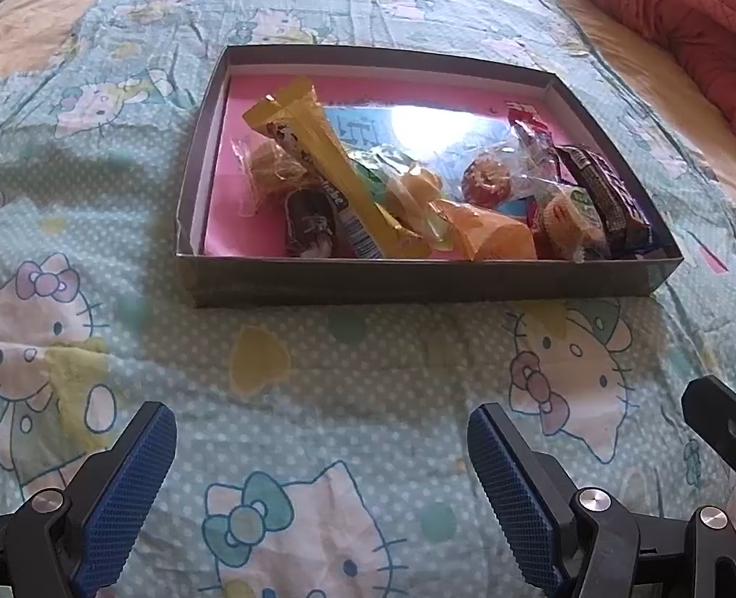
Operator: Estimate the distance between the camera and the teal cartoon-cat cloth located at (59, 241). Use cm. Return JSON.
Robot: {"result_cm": 21.1}
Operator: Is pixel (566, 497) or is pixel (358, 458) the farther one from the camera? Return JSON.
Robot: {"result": "pixel (358, 458)"}
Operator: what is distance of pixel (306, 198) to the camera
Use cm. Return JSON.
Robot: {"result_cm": 22.1}
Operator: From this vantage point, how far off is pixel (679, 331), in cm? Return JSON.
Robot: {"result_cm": 24.8}
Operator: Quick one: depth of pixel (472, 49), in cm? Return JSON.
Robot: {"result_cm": 42.3}
